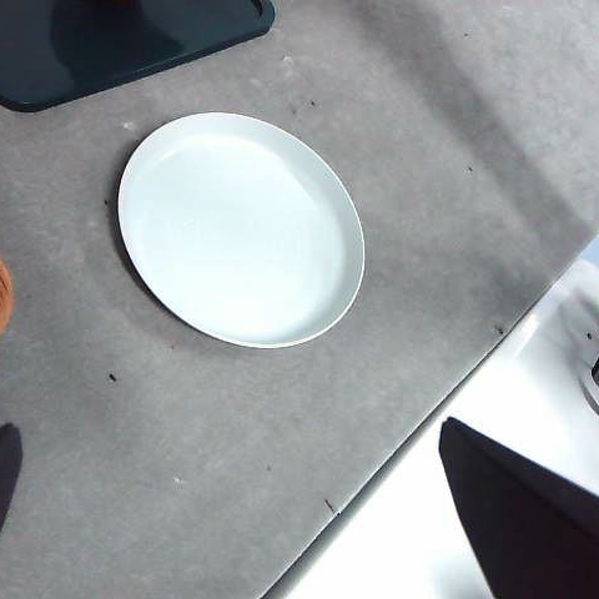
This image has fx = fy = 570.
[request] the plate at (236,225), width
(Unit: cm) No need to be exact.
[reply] 19 cm
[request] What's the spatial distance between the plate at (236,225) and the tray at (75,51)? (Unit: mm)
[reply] 175 mm
